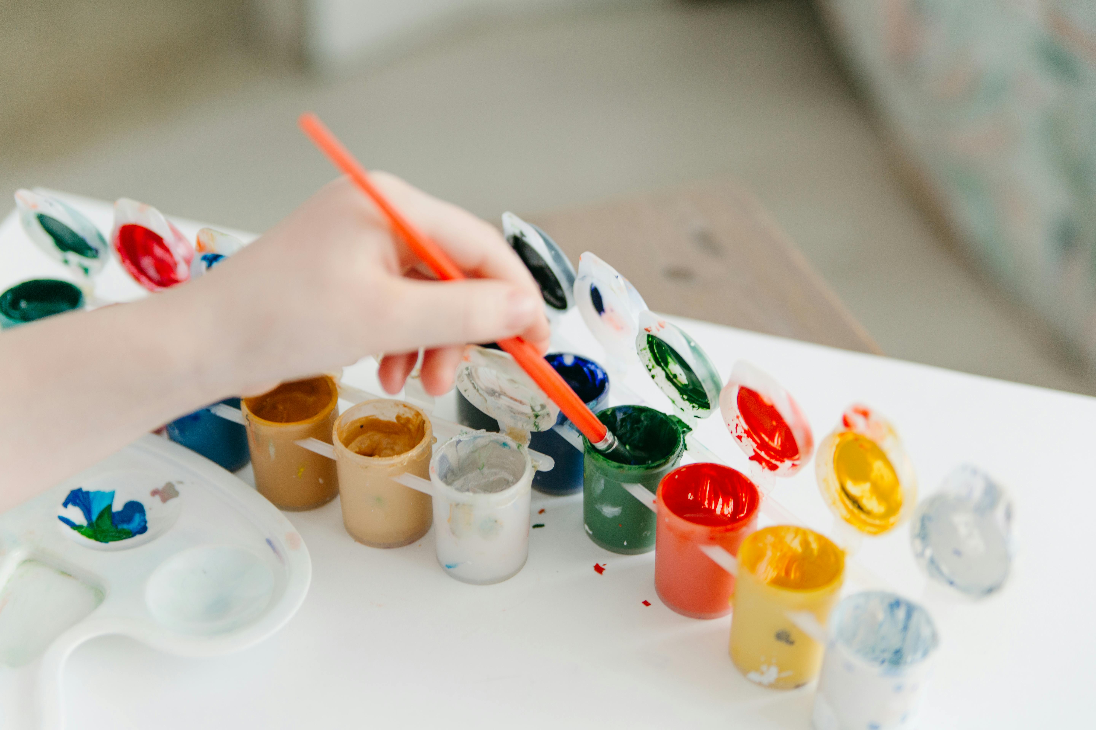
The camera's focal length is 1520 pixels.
Judging by the image, how wide do you think the paintbrush is, in millimeters? -> Around 5 millimetres
The open paint jar near x=778, y=595 is how far from the camera, in millimeters? -> Around 396 millimetres
how long is the green paint jar near x=612, y=476
(in millimeters) -> Around 44 millimetres
